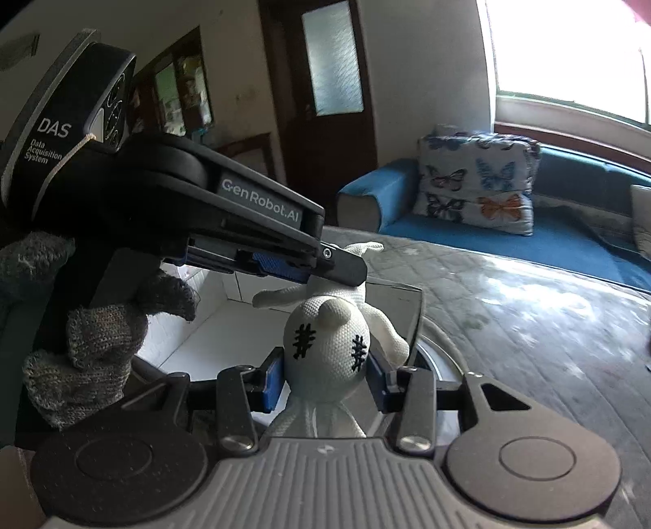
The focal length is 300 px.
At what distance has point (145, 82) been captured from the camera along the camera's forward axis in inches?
117.08

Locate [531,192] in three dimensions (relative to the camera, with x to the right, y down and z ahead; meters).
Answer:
(1.110, -0.478, 1.309)

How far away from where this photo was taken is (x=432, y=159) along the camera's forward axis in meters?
1.398

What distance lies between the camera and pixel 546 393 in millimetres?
233

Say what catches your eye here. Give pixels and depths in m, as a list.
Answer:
- white box (212, 338): 0.376 m
- table (529, 334): 0.304 m

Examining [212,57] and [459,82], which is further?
[212,57]

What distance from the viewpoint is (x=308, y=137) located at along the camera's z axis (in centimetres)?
240.5

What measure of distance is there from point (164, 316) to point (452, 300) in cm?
38.3

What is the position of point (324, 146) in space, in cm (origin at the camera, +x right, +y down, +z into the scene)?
(-0.9, -111.8, 234.1)

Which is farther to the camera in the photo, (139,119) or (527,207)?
(139,119)

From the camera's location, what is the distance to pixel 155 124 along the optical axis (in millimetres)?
3325

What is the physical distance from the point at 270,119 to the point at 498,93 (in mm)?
1852

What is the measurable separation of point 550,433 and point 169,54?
13.258 feet

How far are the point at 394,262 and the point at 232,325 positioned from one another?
0.268 m

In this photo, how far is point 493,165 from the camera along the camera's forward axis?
47.58 inches

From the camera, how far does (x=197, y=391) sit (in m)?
0.084

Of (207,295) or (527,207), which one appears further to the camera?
(527,207)

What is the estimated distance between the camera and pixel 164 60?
2554 mm
